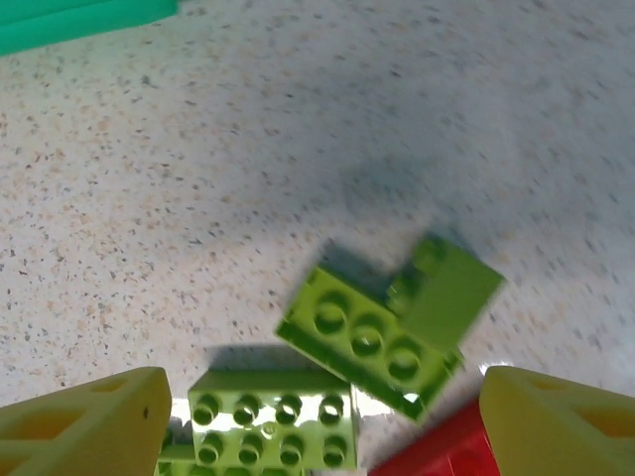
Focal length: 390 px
the red block lateral displacement from the fingertips (cm; use signs: + is left) = -4.7
the red block depth along approach from fingertips (cm) = 2.3
